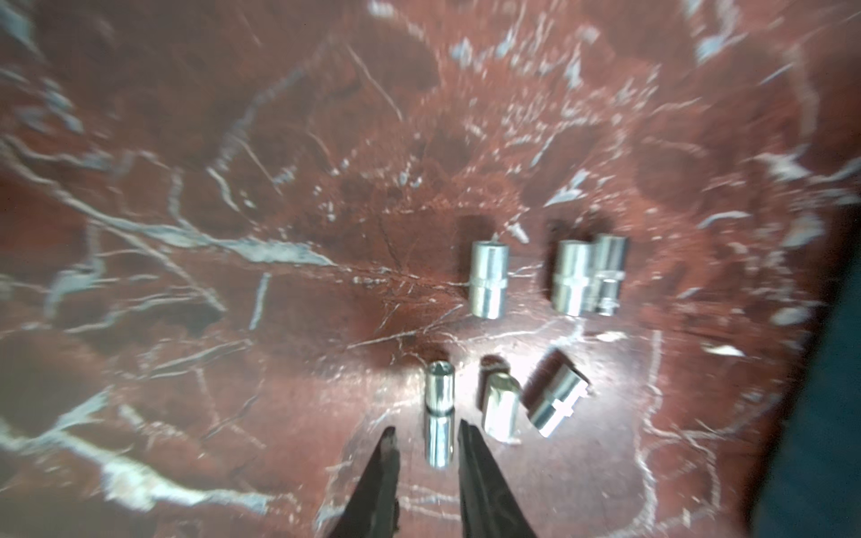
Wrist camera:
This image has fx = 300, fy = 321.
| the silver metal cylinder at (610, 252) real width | 1.0 cm |
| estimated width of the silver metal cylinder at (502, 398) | 1.2 cm |
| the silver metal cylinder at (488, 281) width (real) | 1.3 cm |
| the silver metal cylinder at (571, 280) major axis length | 2.4 cm |
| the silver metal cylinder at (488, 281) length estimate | 2.5 cm |
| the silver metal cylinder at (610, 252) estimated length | 2.6 cm |
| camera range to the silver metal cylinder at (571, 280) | 10.4 cm |
